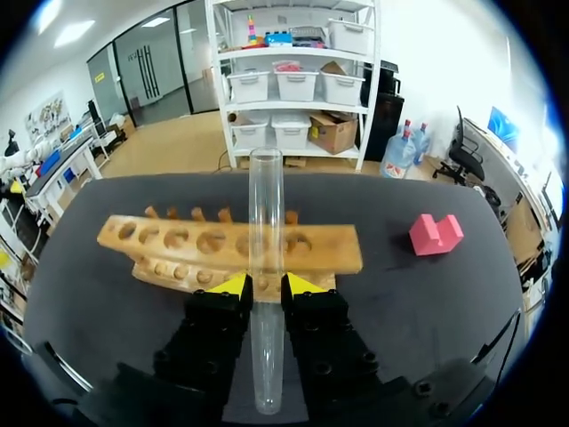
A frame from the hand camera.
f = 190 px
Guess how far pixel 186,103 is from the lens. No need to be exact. 2.81 m
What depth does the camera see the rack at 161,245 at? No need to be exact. 0.13 m
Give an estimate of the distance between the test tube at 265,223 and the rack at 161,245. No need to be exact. 0.09 m
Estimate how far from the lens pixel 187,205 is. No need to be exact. 0.28 m
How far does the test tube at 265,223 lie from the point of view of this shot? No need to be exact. 0.11 m
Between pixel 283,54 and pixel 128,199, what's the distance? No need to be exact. 1.69 m
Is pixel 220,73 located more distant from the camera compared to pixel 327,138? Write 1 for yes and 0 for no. 0
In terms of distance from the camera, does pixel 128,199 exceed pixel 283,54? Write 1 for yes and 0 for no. 0
